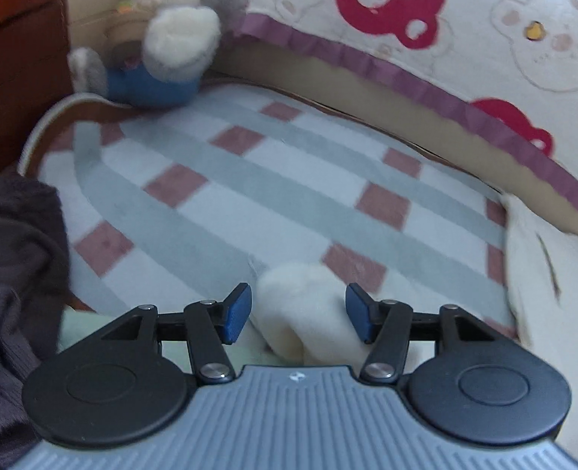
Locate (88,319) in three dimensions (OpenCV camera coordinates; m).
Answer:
(-0.179, 0.077, 0.196)

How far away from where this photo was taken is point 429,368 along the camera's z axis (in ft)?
0.192

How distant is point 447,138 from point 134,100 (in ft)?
1.906

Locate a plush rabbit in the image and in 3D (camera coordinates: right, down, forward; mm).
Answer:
(160, 63), at (-181, -235, 305)

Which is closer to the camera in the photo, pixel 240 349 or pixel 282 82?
pixel 240 349

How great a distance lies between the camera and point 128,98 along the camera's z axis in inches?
15.92

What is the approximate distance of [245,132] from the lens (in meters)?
0.431

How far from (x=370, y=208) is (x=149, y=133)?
369 millimetres

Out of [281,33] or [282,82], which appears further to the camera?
[282,82]

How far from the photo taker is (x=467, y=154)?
16.99 inches

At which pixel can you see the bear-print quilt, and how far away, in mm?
(480, 55), 304 mm

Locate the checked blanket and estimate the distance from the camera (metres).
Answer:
(277, 202), 0.338 metres

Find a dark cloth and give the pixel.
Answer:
(21, 262)

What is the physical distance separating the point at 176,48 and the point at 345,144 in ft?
1.011

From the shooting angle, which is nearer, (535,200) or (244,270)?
(244,270)

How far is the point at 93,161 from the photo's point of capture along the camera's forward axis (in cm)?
33.1

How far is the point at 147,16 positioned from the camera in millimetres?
291

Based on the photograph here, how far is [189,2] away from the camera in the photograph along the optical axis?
0.340 m

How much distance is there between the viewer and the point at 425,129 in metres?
0.450

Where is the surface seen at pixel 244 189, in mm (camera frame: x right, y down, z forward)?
(-56, -57, 345)

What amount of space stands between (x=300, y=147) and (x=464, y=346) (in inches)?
15.54

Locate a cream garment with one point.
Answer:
(537, 277)
